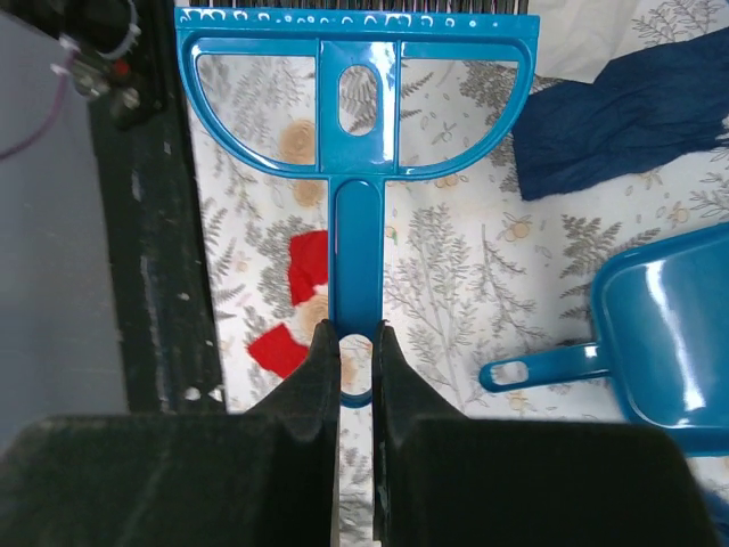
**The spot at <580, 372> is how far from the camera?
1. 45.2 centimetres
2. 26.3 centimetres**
2

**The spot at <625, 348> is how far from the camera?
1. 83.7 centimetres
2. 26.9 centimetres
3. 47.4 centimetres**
2

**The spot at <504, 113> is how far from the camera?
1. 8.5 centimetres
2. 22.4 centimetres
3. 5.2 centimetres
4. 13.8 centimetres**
4

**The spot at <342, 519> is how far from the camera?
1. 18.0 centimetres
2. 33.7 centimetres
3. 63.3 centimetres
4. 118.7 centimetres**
2

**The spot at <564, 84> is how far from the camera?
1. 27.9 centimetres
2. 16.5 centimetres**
1

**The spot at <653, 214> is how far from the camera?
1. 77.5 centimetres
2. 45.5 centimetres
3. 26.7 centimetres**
3

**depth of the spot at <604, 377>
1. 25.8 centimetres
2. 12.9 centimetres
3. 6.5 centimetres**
1

